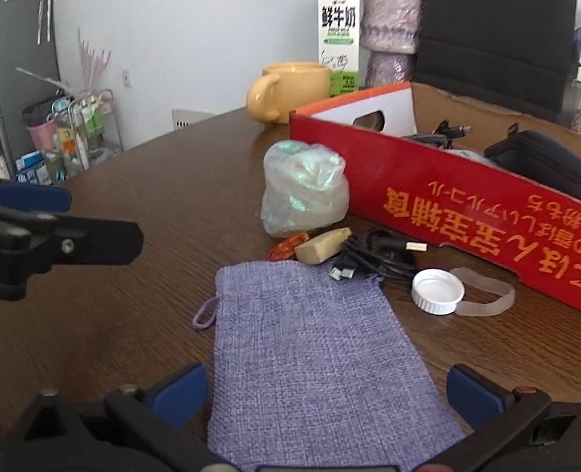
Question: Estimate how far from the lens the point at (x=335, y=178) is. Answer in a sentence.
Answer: Judging by eye, the point at (x=335, y=178) is 22.4 cm from the camera.

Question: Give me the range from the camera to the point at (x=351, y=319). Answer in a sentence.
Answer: From where the picture was taken, the point at (x=351, y=319) is about 18.3 cm away.

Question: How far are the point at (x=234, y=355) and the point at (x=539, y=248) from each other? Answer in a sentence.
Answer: The point at (x=234, y=355) and the point at (x=539, y=248) sit about 18.5 cm from each other.

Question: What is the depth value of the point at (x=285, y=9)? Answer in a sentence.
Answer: From the lens, the point at (x=285, y=9) is about 80.2 cm away.

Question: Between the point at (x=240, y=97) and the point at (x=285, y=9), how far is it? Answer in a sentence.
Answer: The direct distance between the point at (x=285, y=9) and the point at (x=240, y=97) works out to 31.5 cm.

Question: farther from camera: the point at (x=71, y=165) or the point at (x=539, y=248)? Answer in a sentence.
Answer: Comparing how far the point at (x=71, y=165) and the point at (x=539, y=248) are from the camera, the farther is the point at (x=71, y=165).

